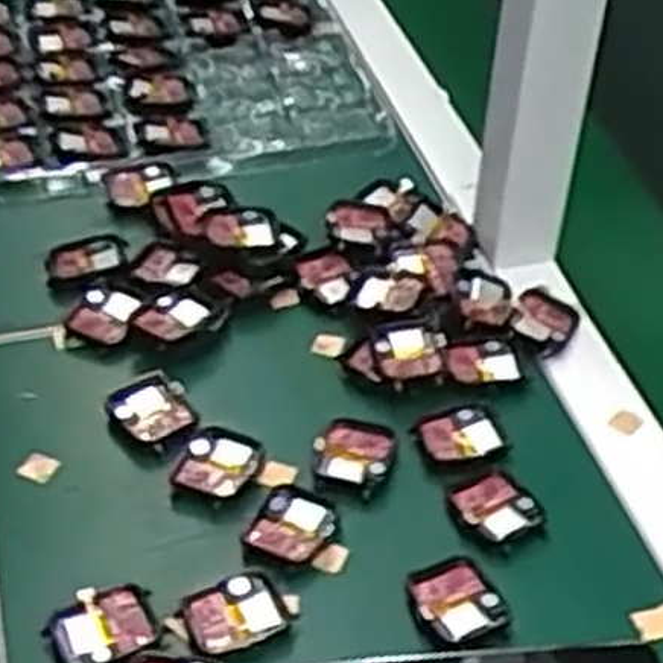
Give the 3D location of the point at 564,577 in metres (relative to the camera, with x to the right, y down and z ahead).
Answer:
(0.107, 0.112, 0.550)

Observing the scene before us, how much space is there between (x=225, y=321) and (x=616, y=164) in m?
0.250

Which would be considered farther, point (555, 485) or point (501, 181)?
point (501, 181)

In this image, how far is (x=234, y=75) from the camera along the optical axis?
2.910 ft

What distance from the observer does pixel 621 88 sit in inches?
26.96

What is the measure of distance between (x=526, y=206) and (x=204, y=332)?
0.663 ft

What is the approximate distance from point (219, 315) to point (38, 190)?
18.9 centimetres

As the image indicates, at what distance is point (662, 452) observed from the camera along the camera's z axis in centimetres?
63.0

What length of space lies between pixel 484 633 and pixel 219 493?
148mm

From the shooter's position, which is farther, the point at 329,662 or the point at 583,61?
the point at 583,61

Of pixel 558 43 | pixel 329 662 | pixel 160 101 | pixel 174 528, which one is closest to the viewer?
pixel 329 662

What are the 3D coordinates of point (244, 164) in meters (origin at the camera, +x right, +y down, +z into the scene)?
(-0.055, -0.105, 0.791)

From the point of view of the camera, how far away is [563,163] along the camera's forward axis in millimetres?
699

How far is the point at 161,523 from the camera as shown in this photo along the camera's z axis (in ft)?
1.890

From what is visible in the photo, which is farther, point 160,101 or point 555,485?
point 160,101

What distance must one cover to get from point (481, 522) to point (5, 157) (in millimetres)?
404

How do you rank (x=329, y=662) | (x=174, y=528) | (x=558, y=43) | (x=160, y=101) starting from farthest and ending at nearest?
(x=160, y=101), (x=558, y=43), (x=174, y=528), (x=329, y=662)

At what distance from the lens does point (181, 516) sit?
580mm

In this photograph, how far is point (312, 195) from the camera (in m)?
0.761

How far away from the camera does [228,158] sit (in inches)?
31.20

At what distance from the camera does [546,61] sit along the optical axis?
2.134ft

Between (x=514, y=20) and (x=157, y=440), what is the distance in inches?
11.17

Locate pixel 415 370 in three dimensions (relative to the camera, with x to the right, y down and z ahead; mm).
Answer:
(45, 20, 644)
